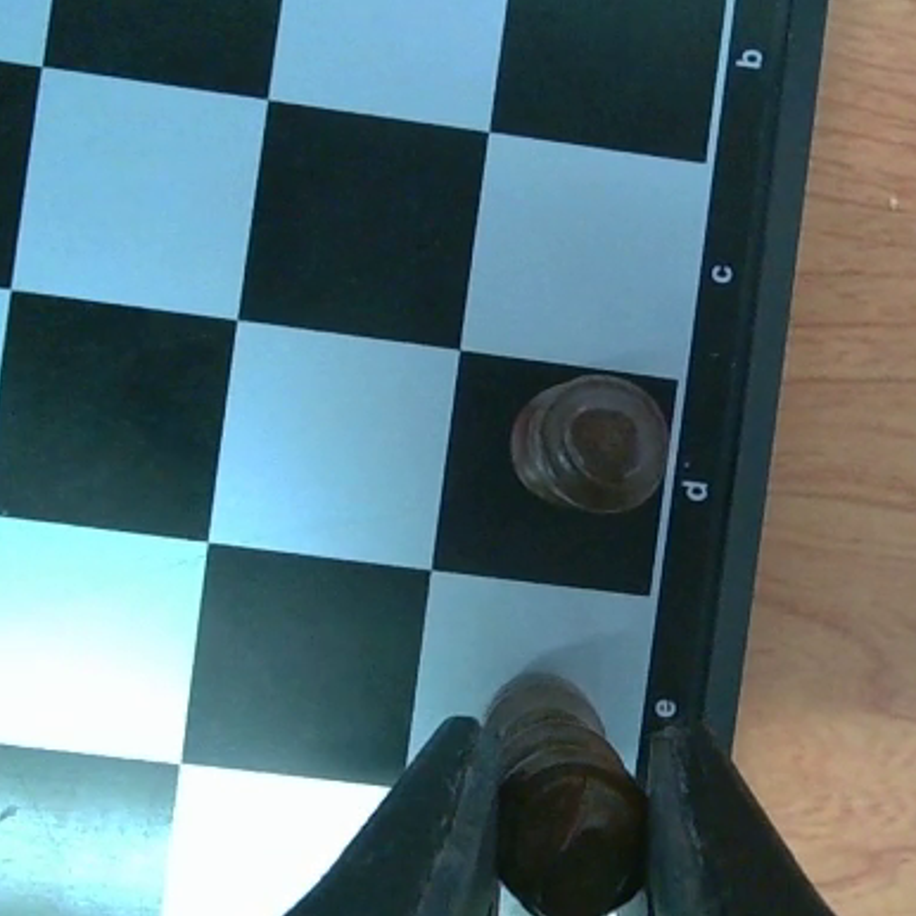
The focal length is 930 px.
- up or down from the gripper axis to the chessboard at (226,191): up
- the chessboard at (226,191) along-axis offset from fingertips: 6 centimetres
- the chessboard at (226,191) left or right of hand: left
